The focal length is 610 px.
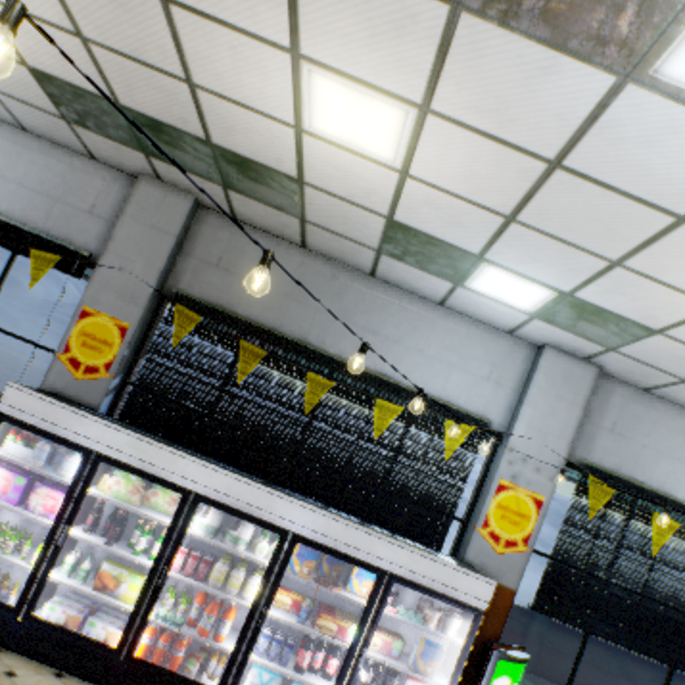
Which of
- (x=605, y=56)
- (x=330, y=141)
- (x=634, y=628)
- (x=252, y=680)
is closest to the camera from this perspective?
(x=605, y=56)

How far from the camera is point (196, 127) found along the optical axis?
5.64 m

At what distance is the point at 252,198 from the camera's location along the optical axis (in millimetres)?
6692

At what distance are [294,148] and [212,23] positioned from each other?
1.27m

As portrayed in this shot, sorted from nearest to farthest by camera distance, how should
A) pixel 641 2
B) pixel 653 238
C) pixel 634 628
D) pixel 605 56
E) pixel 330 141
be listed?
pixel 641 2 < pixel 605 56 < pixel 653 238 < pixel 330 141 < pixel 634 628

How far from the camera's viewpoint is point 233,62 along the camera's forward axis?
4450mm

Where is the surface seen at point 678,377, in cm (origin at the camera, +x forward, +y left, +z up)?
(651, -358, -40)

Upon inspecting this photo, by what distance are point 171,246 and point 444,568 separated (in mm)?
4633

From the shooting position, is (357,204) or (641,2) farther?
(357,204)

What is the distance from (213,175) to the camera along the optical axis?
6.52 m

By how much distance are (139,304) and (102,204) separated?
4.55 feet

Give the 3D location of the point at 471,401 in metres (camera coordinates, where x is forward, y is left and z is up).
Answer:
(7.27, -1.53, -0.74)

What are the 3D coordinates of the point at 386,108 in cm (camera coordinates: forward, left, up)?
(421, -29, 150)

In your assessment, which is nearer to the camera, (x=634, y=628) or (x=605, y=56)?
(x=605, y=56)

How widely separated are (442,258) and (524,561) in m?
3.50

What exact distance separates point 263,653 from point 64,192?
5.70 meters

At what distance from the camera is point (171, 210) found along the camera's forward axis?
7.29 m

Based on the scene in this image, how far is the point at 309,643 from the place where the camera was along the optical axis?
5706mm

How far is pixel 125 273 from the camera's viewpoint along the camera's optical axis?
7.12 metres

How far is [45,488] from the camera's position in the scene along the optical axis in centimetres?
593

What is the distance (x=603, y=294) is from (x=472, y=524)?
3004 mm

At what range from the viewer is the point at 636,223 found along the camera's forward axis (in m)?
4.24

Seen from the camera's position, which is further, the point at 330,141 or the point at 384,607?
the point at 384,607
